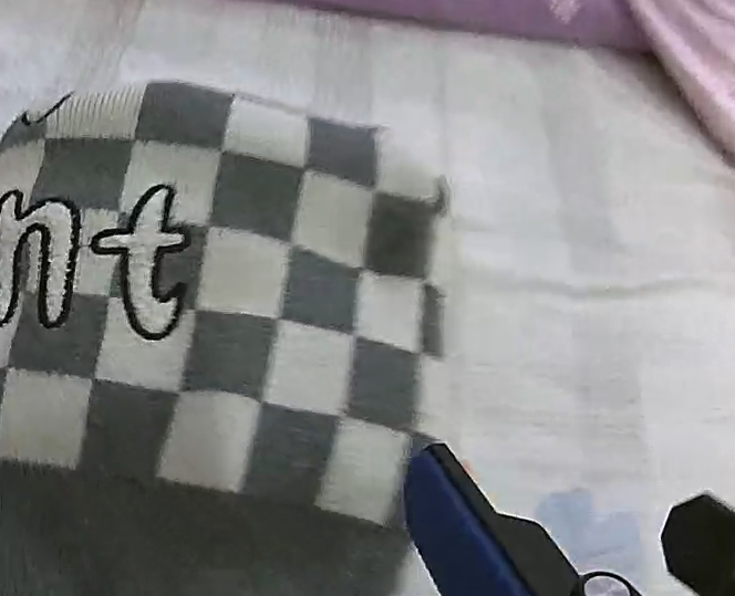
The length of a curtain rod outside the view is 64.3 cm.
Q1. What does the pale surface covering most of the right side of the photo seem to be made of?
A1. It seems to be made of soft woven cloth, like a sheet.

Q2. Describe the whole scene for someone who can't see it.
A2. A grey and off-white checkered piece of fabric, with the outlined letters "nt" visible and a plain dark grey section below, lies on a pale, slightly wrinkled sheet. Pink and purple fabric shows along the top, and a faint blue patch is on the sheet near the bottom right. Blue and black gripper parts reach in from the lower right.

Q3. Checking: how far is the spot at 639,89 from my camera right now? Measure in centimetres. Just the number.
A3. 65.9

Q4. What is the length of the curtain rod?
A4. The curtain rod is 64.3 cm long.

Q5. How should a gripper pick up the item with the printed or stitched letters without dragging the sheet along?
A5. Pinch a fold of its fabric gently and lift it straight up, keeping the jaws clear of the sheet below.

